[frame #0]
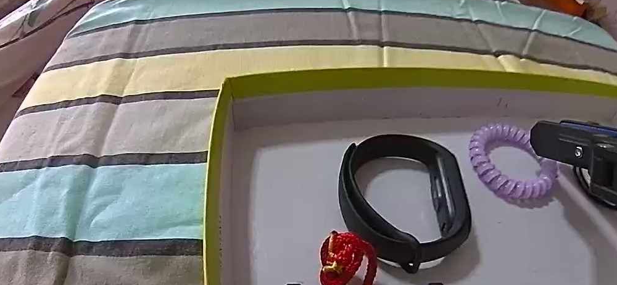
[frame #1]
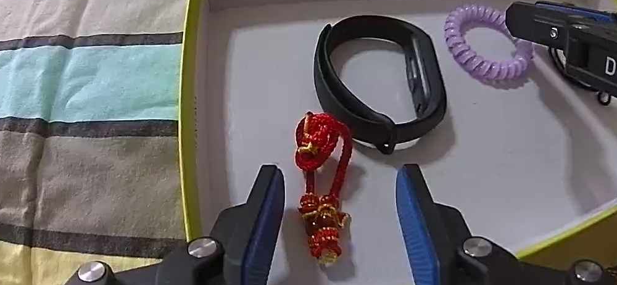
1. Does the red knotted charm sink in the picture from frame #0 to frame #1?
no
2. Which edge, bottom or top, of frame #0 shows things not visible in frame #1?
top
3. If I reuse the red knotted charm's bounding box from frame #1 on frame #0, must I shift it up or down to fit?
down
